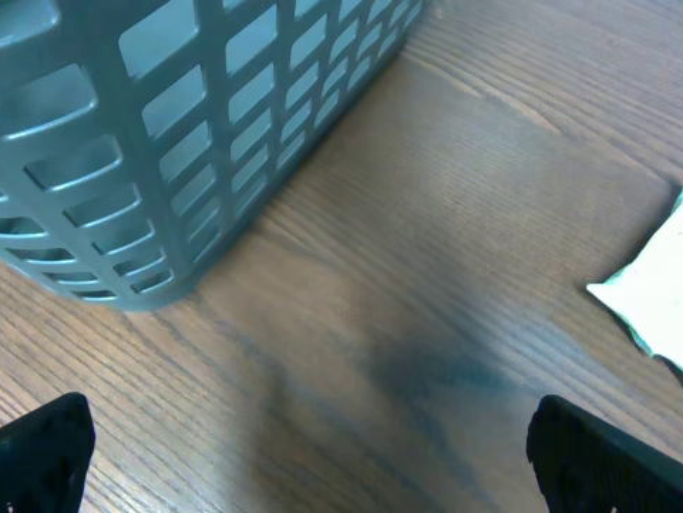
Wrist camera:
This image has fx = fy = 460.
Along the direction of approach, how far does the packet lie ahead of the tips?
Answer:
14.4 centimetres more.
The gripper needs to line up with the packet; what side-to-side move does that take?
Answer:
About 20.3 centimetres to the right.
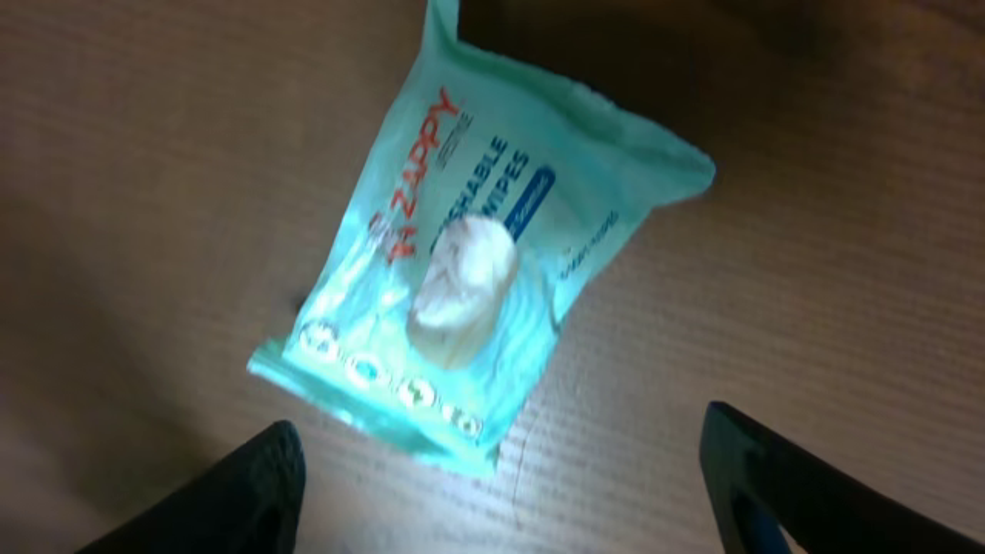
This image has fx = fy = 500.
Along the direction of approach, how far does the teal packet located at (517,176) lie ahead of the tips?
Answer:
4.3 centimetres more.
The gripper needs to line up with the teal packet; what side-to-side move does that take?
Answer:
About 0.7 centimetres to the right.
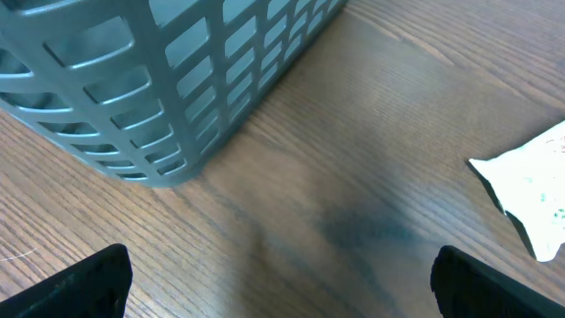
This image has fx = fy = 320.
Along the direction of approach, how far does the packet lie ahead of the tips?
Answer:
14.4 centimetres more.
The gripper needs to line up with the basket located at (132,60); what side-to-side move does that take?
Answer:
About 4.9 centimetres to the left.
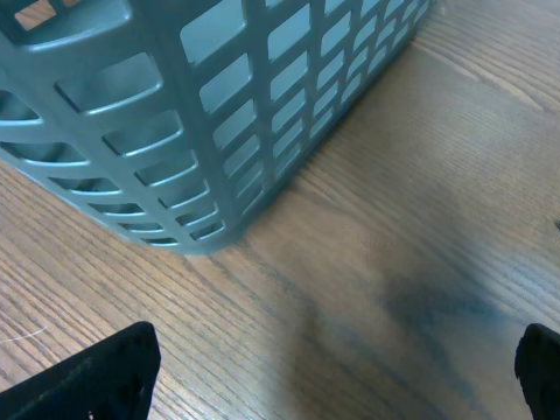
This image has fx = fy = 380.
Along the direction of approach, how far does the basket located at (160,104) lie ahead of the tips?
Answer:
4.0 centimetres more.
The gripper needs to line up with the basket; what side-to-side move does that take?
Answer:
About 4.9 centimetres to the left.
